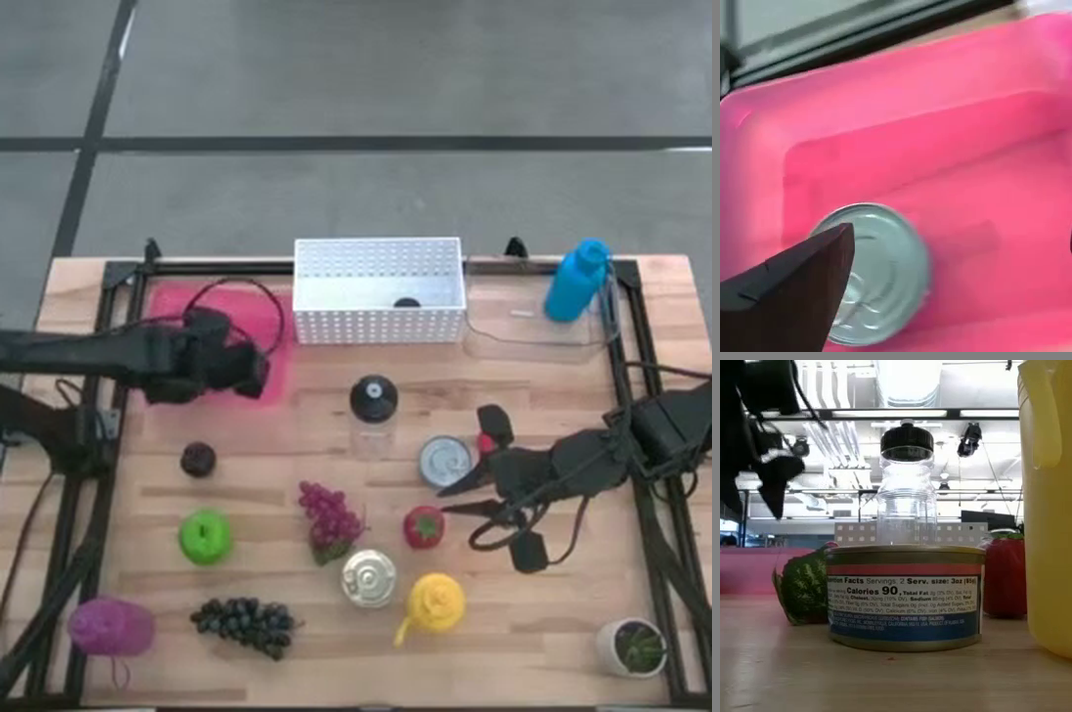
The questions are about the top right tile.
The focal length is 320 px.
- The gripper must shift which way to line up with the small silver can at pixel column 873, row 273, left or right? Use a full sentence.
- For alignment with the small silver can at pixel column 873, row 273, the direction of travel is left.
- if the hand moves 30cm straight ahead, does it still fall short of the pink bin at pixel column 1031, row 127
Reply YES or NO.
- NO.
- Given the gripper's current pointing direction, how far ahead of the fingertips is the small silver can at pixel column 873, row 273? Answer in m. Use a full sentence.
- For the fingertips to be even with the small silver can at pixel column 873, row 273, the arm must advance 0.067m.
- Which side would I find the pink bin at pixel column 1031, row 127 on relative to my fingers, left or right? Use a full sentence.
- To grasp the pink bin at pixel column 1031, row 127, the jaws have to slide right.
